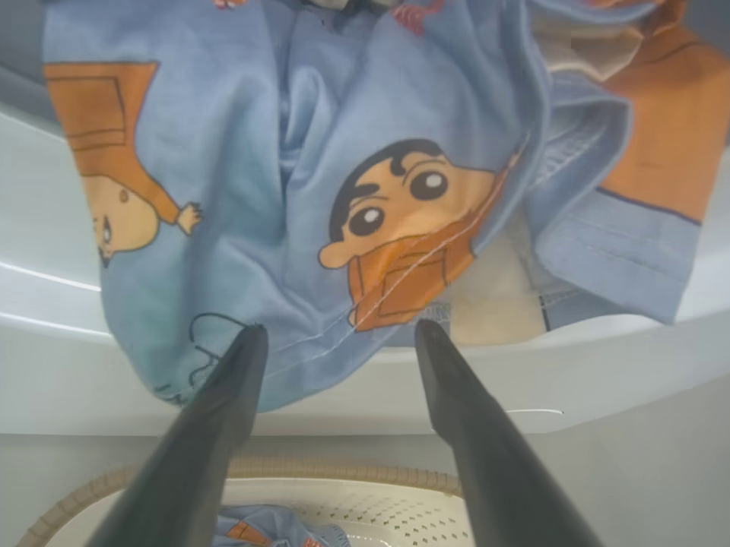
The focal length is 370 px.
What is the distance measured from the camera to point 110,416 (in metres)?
0.225

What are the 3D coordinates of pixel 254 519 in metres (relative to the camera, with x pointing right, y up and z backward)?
(-0.081, -0.180, -0.267)

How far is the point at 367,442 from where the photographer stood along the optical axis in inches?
14.22

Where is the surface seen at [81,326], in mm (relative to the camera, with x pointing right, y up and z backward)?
(-108, -20, -135)

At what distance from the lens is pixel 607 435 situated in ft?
1.436

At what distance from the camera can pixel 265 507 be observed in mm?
273

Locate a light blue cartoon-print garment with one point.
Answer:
[353, 191]

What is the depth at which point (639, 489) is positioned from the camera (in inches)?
16.23

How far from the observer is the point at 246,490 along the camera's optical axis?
247 mm

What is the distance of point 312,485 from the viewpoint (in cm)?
24.7

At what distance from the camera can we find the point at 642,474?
1.378 ft

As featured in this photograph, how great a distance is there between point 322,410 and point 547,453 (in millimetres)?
289
